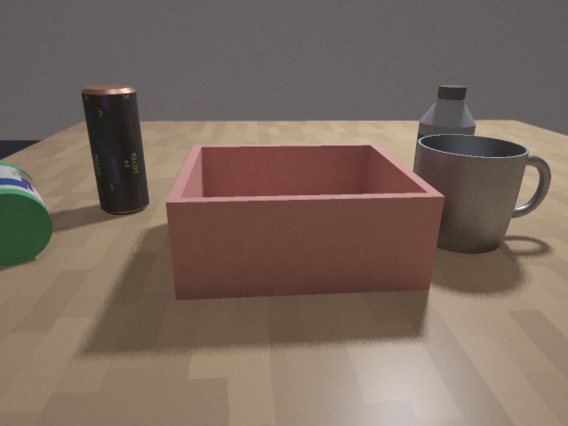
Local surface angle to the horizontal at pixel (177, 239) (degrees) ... 90
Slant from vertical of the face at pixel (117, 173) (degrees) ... 0
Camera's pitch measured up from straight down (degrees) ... 68
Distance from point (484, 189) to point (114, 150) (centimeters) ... 36
